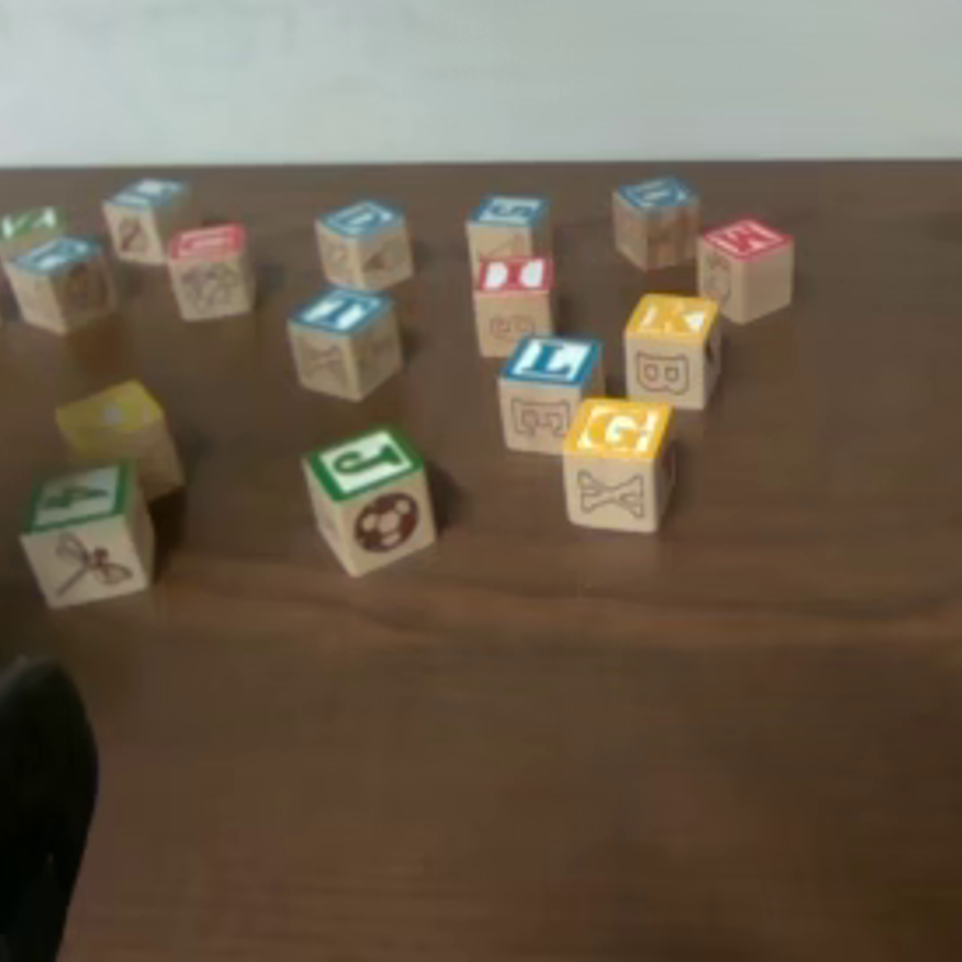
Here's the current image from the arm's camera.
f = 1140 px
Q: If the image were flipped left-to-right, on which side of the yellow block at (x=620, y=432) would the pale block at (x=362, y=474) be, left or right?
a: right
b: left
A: a
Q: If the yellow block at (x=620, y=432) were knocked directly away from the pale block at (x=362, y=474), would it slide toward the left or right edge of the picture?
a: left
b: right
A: b
